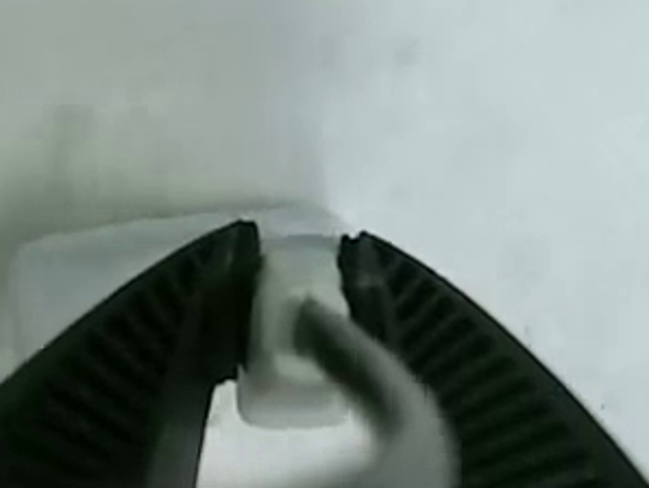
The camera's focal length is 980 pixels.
How long would a straight line from the point at (197, 327) to the point at (22, 107) be in cm?
5.9 cm
From where the camera sits, does the point at (197, 327) lie nearer than the point at (419, 25)?
Yes
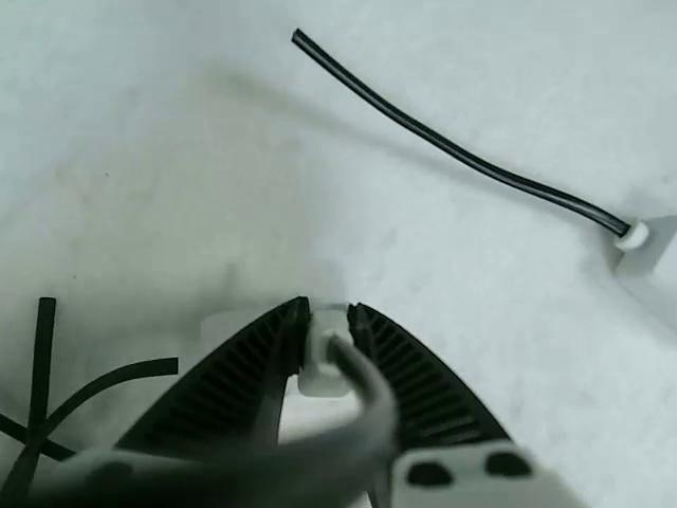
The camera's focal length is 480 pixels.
How long would a straight line from the point at (427, 218) to the point at (400, 349) be in cm?
7.3 cm
From where the camera sits, does the point at (400, 349) lie nearer than the point at (427, 218)?
Yes
